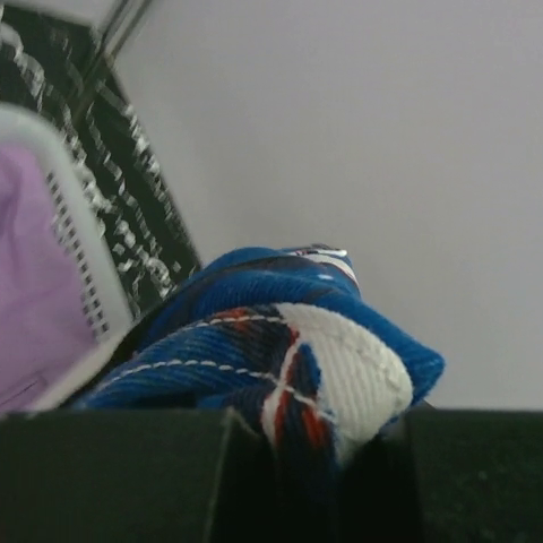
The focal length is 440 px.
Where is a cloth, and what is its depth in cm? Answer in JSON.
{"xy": [26, 327], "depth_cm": 33.8}
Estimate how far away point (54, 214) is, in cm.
36.2
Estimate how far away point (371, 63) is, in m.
0.42
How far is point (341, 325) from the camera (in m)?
0.08
